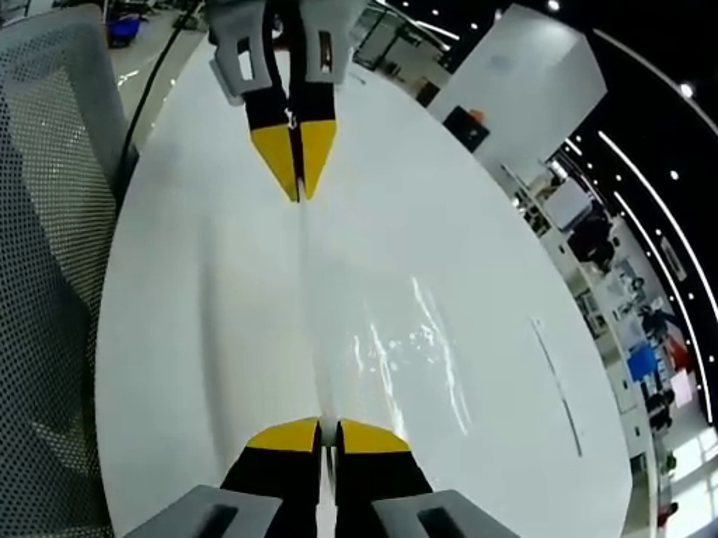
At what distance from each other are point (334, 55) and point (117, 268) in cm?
18.8

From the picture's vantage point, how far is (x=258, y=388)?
0.157m

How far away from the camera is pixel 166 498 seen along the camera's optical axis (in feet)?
0.289

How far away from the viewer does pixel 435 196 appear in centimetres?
53.6

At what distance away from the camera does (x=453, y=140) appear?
121.7 centimetres

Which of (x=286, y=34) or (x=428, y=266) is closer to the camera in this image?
(x=286, y=34)

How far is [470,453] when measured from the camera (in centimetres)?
21.4

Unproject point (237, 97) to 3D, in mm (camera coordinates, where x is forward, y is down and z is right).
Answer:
(139, -100, -67)

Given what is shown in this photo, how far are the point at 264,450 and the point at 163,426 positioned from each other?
8.3cm

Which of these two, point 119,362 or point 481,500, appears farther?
point 481,500

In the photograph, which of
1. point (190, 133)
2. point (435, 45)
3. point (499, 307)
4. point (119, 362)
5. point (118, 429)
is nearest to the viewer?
point (118, 429)

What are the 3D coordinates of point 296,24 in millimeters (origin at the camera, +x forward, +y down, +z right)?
(127, -145, -31)

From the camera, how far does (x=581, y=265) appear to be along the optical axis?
1.671 meters

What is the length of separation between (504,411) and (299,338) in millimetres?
246

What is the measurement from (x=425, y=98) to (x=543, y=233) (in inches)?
69.56

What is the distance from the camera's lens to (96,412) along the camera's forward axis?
3.60 inches

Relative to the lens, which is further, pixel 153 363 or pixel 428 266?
pixel 428 266

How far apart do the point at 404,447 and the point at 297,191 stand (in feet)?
0.487

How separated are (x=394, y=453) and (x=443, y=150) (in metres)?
0.964

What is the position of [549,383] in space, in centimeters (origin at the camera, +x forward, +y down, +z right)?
(38.1, 17.9, 31.2)

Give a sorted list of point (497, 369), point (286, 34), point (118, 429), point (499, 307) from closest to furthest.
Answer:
1. point (118, 429)
2. point (286, 34)
3. point (497, 369)
4. point (499, 307)

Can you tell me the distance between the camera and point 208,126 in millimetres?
286

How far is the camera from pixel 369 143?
1.712 feet
